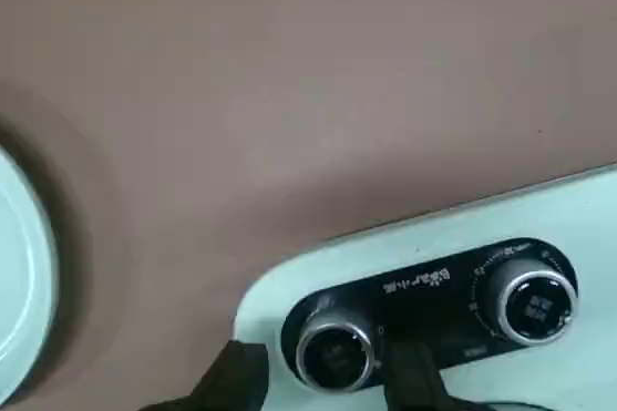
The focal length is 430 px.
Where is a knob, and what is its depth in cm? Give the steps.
Location: (531, 306)
Edges: (487, 297), (576, 307)
Size in pixels = √((576 - 487)² + (307 - 297)²) = 90 px
Real size ≈ 3.4 cm
Depth = focal length × real size / size in pixels = 430 × 3.4 / 90 = 16.2 cm
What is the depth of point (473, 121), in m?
0.235
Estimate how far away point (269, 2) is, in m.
0.229
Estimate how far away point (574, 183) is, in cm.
18.6
